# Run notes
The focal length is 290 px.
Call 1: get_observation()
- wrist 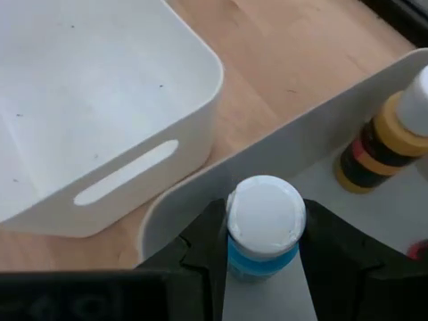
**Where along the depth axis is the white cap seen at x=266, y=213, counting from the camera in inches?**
3.4 inches.

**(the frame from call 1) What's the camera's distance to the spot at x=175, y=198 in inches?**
4.8 inches.

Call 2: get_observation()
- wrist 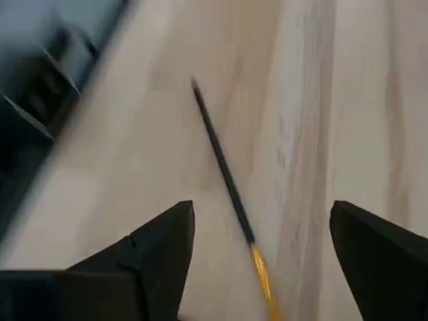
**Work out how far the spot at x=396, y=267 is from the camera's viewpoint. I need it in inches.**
2.6 inches.

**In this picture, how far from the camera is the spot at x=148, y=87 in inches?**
8.7 inches.

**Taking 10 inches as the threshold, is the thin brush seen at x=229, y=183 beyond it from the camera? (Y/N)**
N.

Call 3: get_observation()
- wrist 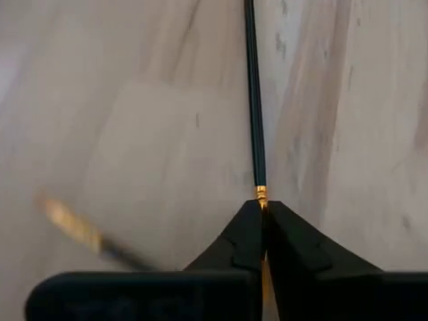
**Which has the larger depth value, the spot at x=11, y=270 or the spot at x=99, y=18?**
The spot at x=99, y=18.

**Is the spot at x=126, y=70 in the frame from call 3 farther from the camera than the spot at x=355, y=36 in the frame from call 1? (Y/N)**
N.

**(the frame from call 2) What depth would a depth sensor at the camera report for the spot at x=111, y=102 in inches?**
8.6 inches.

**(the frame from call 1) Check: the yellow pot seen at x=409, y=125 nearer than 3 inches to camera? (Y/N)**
N.

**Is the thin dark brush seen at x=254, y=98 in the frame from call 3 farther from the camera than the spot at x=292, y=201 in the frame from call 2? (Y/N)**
N.

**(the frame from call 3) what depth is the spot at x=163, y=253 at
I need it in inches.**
4.0 inches.

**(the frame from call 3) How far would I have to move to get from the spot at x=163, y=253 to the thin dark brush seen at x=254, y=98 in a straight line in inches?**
2.7 inches.

